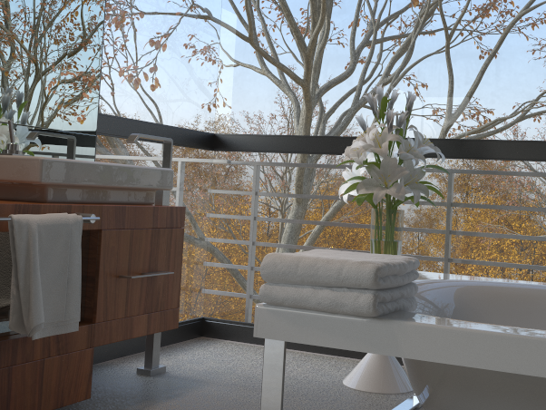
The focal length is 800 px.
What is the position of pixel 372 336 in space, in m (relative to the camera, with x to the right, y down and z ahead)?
(0.23, 0.30, 1.88)

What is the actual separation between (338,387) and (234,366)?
0.55 m

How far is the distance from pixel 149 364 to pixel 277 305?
157cm

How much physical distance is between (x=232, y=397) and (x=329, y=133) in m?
15.4

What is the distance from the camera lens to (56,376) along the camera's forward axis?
263cm

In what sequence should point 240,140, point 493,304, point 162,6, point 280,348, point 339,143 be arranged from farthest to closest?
point 162,6, point 240,140, point 339,143, point 493,304, point 280,348

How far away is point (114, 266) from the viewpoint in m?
2.86

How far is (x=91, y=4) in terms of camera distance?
11.0 feet

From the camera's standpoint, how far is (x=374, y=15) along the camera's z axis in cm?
1908

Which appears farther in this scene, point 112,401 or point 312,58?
point 312,58

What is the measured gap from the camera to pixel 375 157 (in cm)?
345

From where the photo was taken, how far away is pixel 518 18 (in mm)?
14407

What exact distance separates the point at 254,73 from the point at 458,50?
184 centimetres

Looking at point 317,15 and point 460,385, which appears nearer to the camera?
point 460,385

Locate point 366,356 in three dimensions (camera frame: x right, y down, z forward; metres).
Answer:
(0.40, 0.63, 3.40)

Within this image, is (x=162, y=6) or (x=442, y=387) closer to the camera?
(x=442, y=387)

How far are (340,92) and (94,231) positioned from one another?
379 centimetres

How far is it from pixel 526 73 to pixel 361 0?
1331cm

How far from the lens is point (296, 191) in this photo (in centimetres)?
1744

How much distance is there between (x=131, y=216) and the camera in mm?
2921

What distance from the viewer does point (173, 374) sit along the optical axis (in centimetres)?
344

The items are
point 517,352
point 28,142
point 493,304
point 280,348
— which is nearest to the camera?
point 517,352

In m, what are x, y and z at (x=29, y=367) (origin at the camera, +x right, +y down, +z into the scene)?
(-0.74, 0.49, 2.52)
